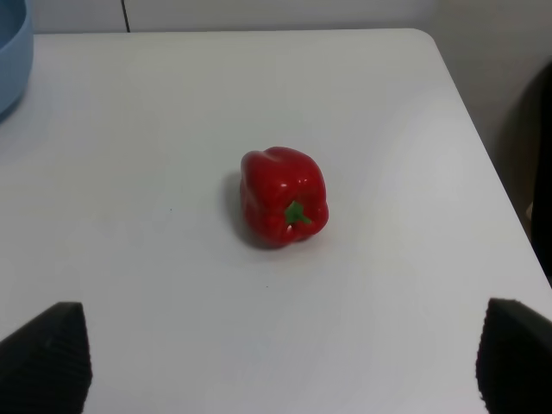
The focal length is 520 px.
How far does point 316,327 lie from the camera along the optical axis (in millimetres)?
407

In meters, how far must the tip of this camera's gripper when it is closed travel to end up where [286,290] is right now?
0.310

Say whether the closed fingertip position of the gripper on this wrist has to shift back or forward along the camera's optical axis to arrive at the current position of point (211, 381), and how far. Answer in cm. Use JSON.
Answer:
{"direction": "forward", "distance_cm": 25.7}

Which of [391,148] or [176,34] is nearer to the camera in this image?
[391,148]

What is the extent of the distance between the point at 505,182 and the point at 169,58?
73.7cm

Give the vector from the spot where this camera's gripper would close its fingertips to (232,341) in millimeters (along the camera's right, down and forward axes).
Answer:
(-36, 69, 278)

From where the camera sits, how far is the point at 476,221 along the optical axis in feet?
1.581

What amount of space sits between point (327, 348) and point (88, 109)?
353 millimetres

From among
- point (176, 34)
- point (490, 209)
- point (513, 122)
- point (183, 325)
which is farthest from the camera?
point (513, 122)

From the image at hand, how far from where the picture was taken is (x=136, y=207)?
475mm

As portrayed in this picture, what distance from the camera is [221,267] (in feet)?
1.440

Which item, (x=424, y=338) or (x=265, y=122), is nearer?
(x=424, y=338)

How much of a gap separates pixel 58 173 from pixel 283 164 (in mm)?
222

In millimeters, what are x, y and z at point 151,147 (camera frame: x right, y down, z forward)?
(-123, -64, 523)

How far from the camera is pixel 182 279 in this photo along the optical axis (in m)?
0.430

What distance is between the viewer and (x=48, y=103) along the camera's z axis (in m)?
0.556

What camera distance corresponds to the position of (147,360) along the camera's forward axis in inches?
15.17

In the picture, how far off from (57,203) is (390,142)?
0.331 metres

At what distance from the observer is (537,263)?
0.455 m

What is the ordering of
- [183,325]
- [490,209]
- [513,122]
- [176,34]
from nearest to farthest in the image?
1. [183,325]
2. [490,209]
3. [176,34]
4. [513,122]

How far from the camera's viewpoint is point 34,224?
1.501 feet

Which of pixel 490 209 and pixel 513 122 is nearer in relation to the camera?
pixel 490 209

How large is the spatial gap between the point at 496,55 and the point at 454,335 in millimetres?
531

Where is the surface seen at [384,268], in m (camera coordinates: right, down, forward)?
(0.094, 0.050, 0.445)

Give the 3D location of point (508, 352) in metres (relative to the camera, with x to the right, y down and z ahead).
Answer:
(0.049, 0.030, 0.109)

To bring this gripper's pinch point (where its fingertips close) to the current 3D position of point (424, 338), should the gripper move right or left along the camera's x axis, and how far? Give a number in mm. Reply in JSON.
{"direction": "right", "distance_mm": 112}

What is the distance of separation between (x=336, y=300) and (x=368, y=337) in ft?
0.128
